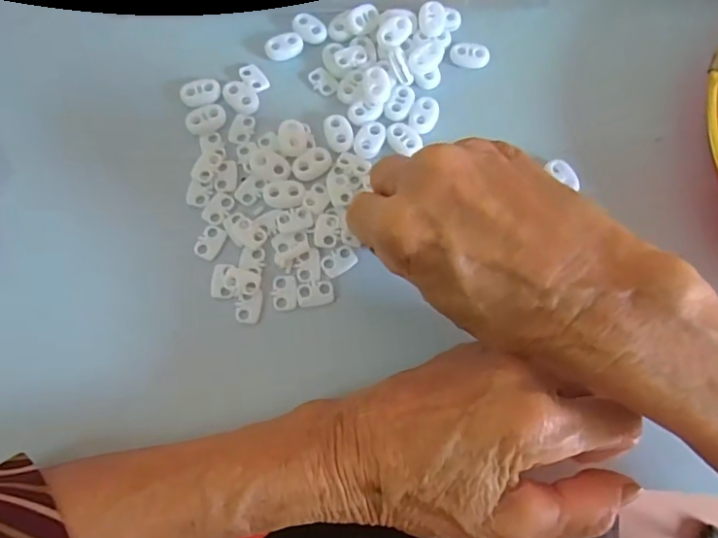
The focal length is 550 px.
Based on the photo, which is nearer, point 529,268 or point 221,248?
point 529,268

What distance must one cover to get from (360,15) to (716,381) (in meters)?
0.251

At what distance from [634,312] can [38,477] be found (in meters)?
0.231

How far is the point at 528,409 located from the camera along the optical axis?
0.632 feet

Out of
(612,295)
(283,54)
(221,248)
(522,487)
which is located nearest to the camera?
(612,295)

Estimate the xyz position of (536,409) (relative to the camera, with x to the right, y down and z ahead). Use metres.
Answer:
(0.062, 0.049, 0.191)

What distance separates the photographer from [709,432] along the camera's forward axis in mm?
173

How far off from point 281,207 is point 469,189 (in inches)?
4.77

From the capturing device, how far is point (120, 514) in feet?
0.671

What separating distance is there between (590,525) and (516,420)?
49 mm

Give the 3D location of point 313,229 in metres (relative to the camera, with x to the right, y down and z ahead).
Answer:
(-0.024, -0.020, 0.281)

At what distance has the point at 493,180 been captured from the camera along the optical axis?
0.644ft

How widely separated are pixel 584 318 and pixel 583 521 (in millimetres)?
78

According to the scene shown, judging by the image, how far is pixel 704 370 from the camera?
0.175 m

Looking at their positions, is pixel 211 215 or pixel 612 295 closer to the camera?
pixel 612 295

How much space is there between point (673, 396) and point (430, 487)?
88mm

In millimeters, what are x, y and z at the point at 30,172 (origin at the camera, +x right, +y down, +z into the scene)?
(-171, -50, 281)

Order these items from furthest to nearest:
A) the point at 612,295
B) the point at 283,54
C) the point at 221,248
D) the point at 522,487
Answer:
the point at 283,54 > the point at 221,248 > the point at 522,487 > the point at 612,295

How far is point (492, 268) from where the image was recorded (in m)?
0.189

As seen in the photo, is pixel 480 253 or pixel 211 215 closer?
pixel 480 253

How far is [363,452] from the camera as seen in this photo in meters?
0.211

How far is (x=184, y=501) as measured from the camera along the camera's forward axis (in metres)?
0.208

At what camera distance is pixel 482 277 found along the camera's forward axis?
19.0 centimetres
